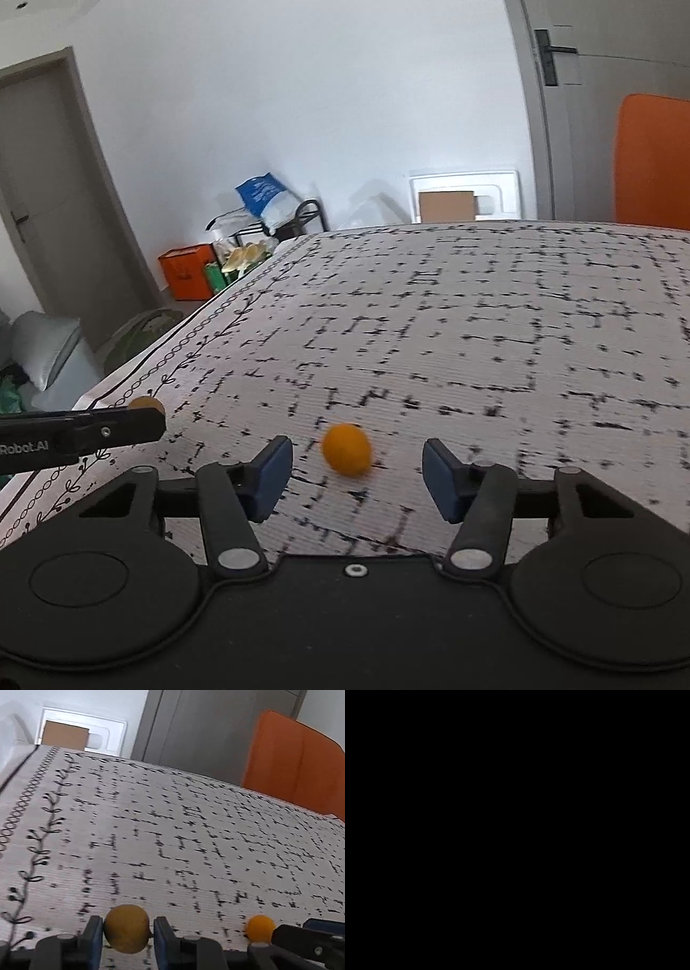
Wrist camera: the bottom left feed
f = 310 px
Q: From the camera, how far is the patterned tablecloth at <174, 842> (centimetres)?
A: 31.8
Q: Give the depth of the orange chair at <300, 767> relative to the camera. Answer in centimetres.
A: 87.8
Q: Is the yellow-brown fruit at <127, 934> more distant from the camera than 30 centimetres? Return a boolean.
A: False
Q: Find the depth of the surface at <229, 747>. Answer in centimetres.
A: 179.4
